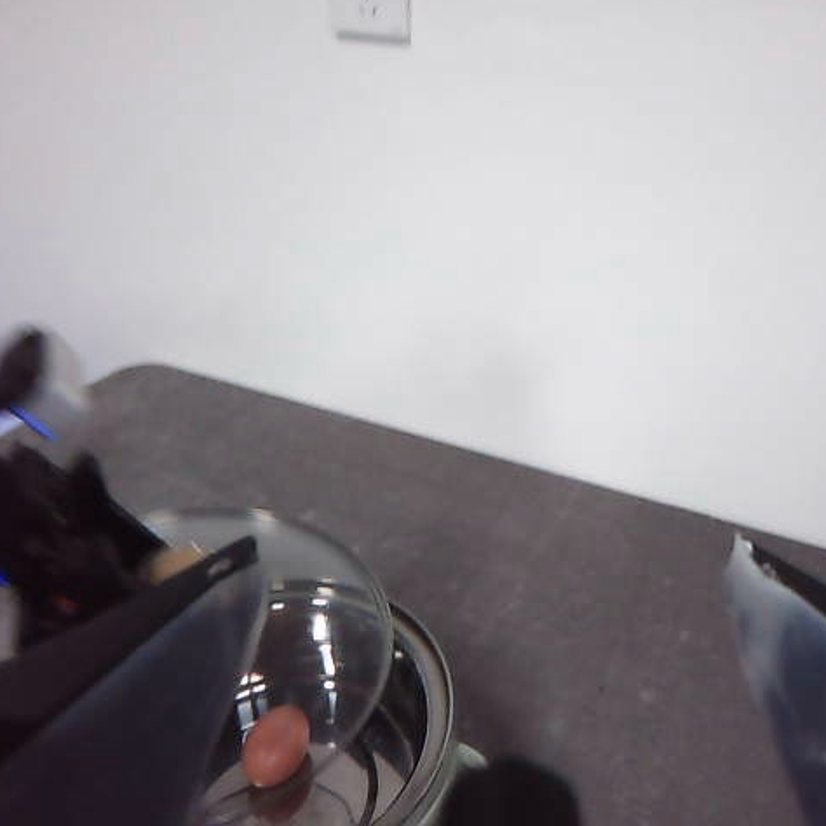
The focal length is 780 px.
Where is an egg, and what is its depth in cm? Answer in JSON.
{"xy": [277, 743], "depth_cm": 53.0}
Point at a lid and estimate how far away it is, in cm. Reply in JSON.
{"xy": [319, 661], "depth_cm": 57.4}
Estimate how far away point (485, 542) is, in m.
0.85
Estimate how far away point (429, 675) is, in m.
0.53
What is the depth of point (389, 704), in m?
0.57
